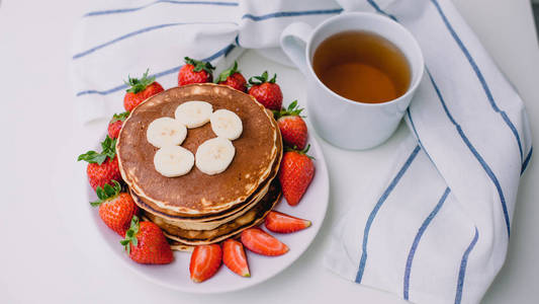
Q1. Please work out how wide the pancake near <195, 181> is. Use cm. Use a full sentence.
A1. The physical width of the pancake near <195, 181> comes out to 12.9 centimeters.

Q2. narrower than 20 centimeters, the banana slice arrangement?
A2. yep

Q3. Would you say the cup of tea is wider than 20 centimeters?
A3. nope

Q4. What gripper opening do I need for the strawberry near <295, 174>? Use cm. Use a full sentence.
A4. The strawberry near <295, 174> is approximately 2.8 centimeters in width.

